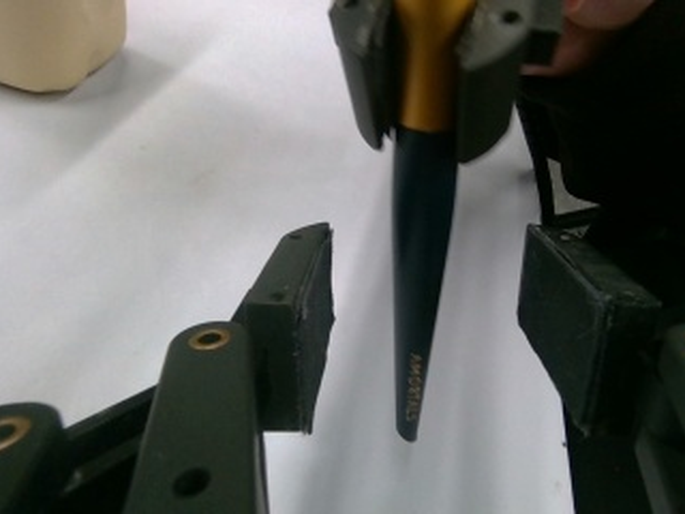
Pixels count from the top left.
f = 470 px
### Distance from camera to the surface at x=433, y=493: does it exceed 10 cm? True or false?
true

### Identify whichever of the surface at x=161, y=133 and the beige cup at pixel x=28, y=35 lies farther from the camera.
the surface at x=161, y=133

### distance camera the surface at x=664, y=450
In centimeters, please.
approximately 7.0 cm

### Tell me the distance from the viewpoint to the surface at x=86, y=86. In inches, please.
approximately 10.3 in

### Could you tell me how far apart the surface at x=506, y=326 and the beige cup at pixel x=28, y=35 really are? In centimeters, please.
approximately 26.4 cm

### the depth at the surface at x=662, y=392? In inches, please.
approximately 2.7 in

